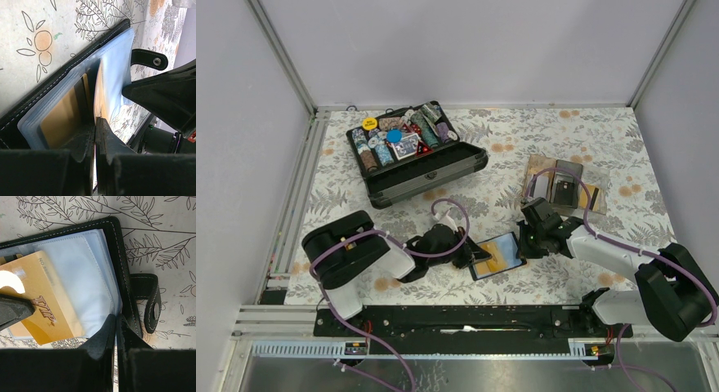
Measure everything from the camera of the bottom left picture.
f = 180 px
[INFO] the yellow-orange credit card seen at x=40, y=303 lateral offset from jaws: left by 0.067 meters
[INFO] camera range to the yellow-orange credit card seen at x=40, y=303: 0.154 meters
